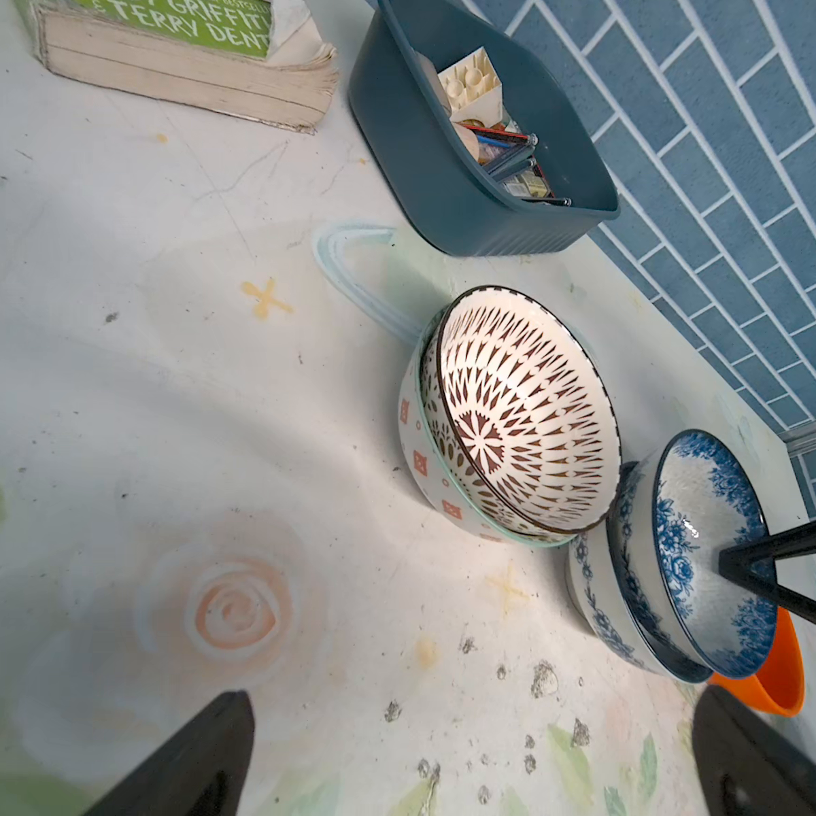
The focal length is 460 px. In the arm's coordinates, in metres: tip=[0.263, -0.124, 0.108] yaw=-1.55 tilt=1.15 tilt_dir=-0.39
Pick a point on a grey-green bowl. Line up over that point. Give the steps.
Grey-green bowl: at (419, 452)
Going straight down, the gripper lands at: (280, 705)
Error right in the image ≈ 0.024 m
Error up in the image ≈ 0.086 m
Image right, in the arm's axes = (cos(yaw), sin(yaw)) = (cos(-1.55), sin(-1.55)) = (0.021, -1.000)
Image up, in the arm's axes = (-sin(yaw), cos(yaw)) = (1.000, 0.021)
Move = error right · image right + error up · image up = 0.024 · (0.021, -1.000) + 0.086 · (1.000, 0.021) = (0.087, -0.022) m
Target = tip + move = (0.263, -0.124) + (0.087, -0.022) = (0.350, -0.146) m
Distance to move = √(0.087² + (-0.022)²) = 0.090 m
Lined up to begin with (within 0.02 m)? 0.090 ≥ 0.02, so no
